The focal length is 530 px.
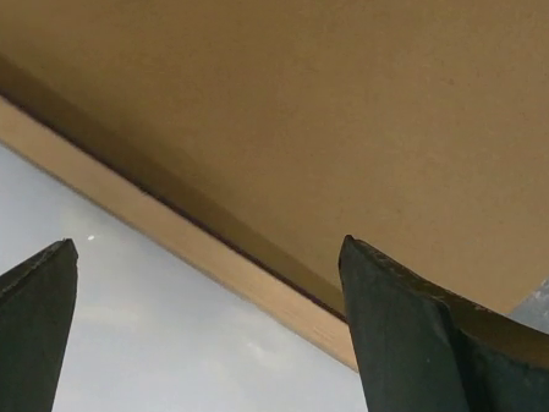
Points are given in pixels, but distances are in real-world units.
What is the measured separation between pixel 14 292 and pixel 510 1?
250 millimetres

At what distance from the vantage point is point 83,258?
0.817 ft

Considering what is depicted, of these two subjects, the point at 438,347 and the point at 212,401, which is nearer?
the point at 438,347

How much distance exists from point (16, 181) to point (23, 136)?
4.4cm

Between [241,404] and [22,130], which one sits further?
[241,404]

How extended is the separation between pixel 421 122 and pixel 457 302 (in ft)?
0.557

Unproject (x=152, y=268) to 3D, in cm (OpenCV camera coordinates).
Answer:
(-6.0, 3.0, 25.5)

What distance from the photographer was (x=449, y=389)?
87mm

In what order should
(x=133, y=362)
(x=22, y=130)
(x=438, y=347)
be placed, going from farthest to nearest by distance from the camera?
(x=133, y=362) > (x=22, y=130) > (x=438, y=347)

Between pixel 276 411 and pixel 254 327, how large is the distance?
0.047 meters

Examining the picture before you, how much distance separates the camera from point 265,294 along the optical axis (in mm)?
236

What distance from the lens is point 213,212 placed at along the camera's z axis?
0.834ft

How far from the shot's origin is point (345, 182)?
260 millimetres

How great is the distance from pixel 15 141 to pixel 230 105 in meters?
0.097

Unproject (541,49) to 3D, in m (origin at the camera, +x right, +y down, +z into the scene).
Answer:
(0.125, -0.074, 0.261)

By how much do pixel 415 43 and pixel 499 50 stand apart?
4.1cm

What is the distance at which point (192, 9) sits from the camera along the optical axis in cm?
23.7

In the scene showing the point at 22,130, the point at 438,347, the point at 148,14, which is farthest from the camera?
the point at 148,14

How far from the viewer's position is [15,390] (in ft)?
0.324

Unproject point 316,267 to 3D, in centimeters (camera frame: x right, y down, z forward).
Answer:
(1.9, 3.0, 26.6)

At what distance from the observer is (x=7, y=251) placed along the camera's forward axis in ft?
0.801

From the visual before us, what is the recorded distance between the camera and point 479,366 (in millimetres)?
78

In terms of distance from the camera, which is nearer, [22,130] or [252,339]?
[22,130]
